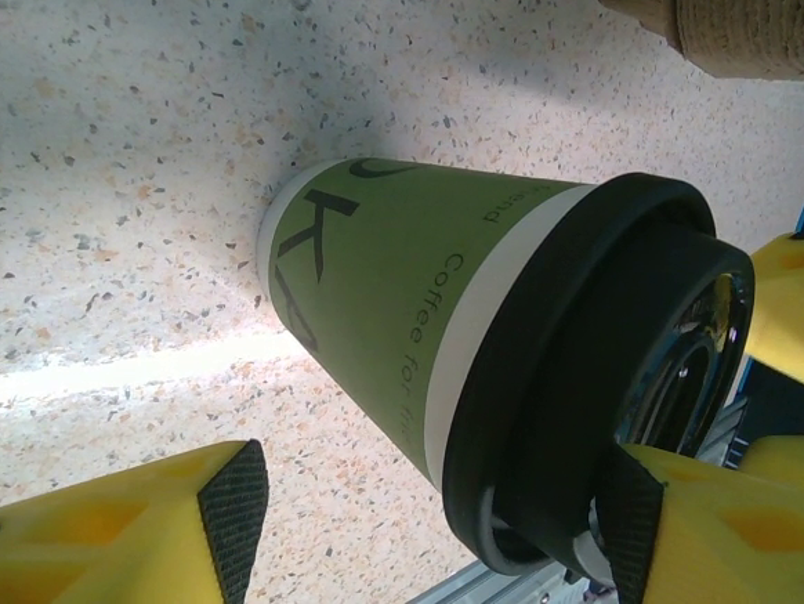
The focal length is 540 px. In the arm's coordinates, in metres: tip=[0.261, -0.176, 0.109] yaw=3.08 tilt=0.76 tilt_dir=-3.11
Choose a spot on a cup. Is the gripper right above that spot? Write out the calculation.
Cup: pixel (397, 288)
Where the gripper would land: (429, 469)
Error right in the image ≈ 0.015 m (measured in the arm's xy plane; from this camera angle, the point appears left of the landing spot)
Error up in the image ≈ 0.021 m
Image right, in the arm's axes = (cos(yaw), sin(yaw)) = (cos(3.08), sin(3.08)) = (-0.998, 0.062)
Image up, in the arm's axes = (-sin(yaw), cos(yaw)) = (-0.062, -0.998)
Move = error right × image right + error up × image up = 0.015 × (-0.998, 0.062) + 0.021 × (-0.062, -0.998) = (-0.016, -0.020) m
Goal = tip + move = (0.261, -0.176) + (-0.016, -0.020) = (0.245, -0.196) m
Distance to move = √((-0.016)² + (-0.020)²) = 0.026 m
Lined up (within 0.02 m)? 0.026 ≥ 0.02, so no
